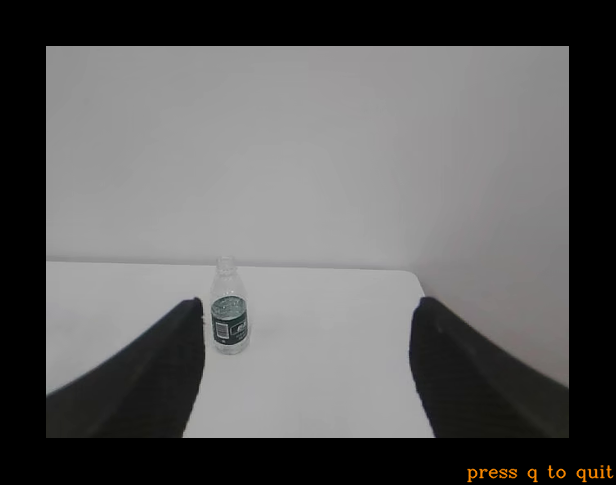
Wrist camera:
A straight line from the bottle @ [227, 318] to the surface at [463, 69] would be 593mm long.
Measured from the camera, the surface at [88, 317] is 752mm away.
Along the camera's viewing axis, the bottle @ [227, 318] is 650mm out.
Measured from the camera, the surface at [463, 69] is 716mm away.
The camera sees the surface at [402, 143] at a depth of 789mm.
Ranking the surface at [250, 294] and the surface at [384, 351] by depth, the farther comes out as the surface at [250, 294].
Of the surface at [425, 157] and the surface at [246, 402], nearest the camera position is the surface at [246, 402].
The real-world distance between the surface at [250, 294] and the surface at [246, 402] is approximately 268mm.
